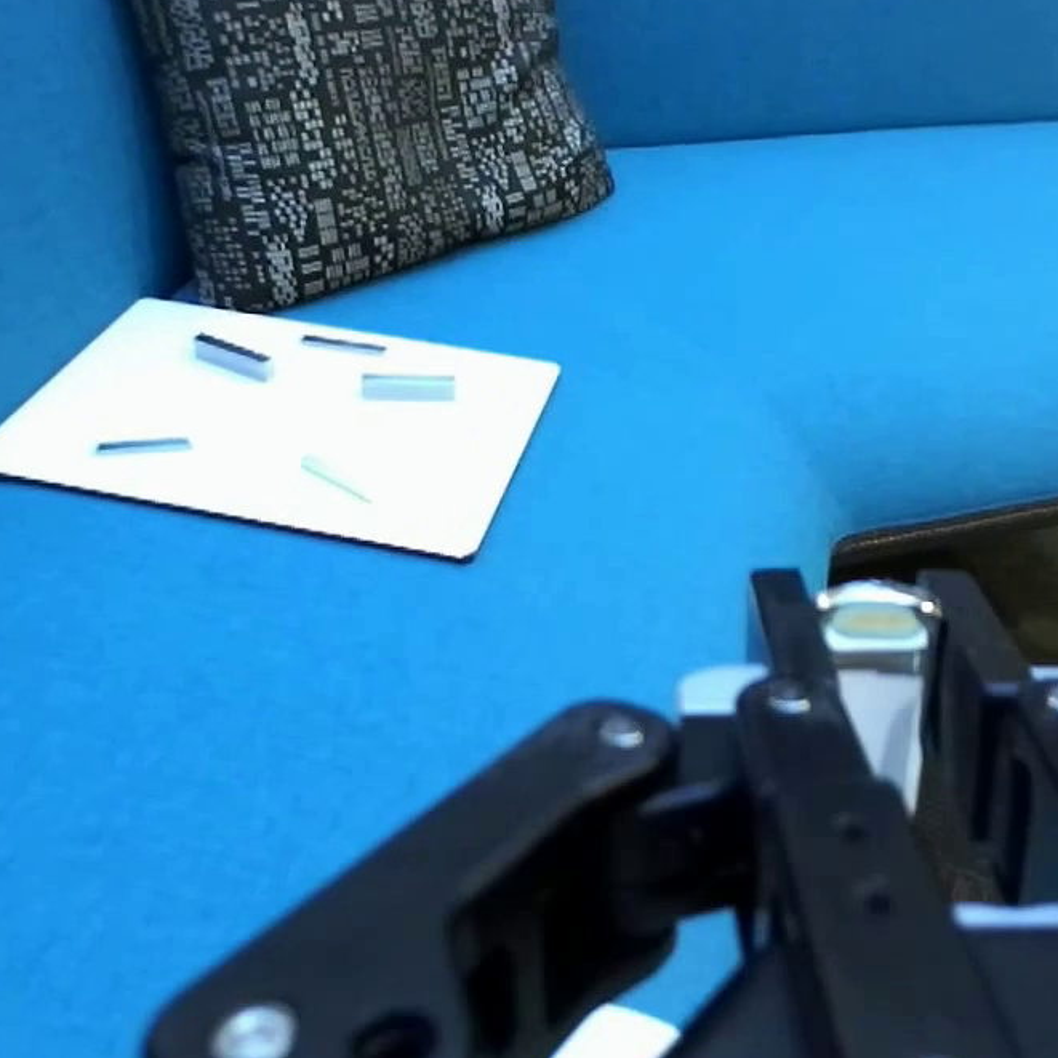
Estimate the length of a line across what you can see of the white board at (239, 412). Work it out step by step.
Real size ≈ 28.7 cm
Edge pixels: (51, 379), (517, 463)
Size in pixels = √((517 - 51)² + (463 - 379)²) = 474 px
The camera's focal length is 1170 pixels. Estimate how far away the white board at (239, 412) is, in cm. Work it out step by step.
Distance from the camera = focal length × real size / size in pixels = 1170 × 28.7 / 474 = 70.8 cm
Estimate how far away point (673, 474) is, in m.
0.696
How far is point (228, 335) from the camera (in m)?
0.756
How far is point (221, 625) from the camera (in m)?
0.582
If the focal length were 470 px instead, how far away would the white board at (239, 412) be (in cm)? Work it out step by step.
Distance from the camera = focal length × real size / size in pixels = 470 × 28.7 / 474 = 28.5 cm
